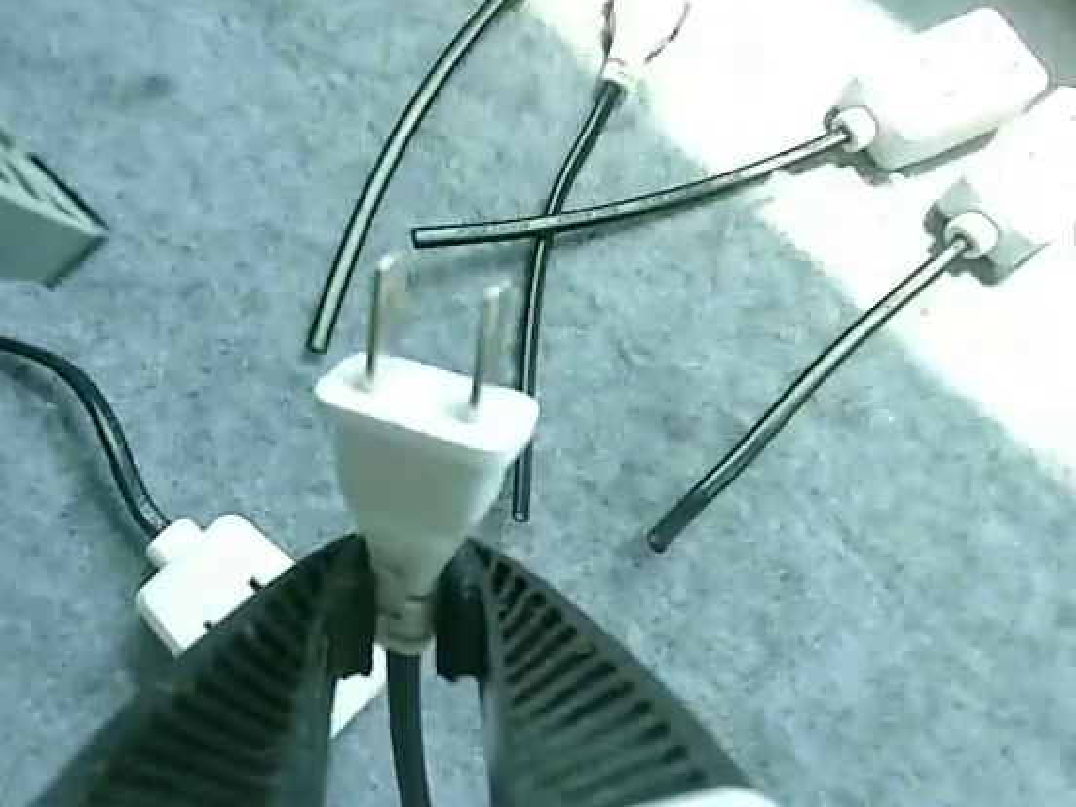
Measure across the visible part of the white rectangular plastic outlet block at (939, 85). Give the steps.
True span ≈ 3.2 cm
Opposite edges: (910, 37), (972, 139)
Apparent span = √((972 - 910)² + (139 - 37)²) = 119 px
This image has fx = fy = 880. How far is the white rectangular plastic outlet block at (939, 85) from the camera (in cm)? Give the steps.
Depth = focal length · true span / apparent span = 880 · 3.2 / 119 = 23.7 cm
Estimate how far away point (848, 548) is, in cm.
21.2
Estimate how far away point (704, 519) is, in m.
0.21
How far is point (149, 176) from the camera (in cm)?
22.5
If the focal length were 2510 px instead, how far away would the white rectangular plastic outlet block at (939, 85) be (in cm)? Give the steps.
Depth = focal length · true span / apparent span = 2510 · 3.2 / 119 = 67.5 cm
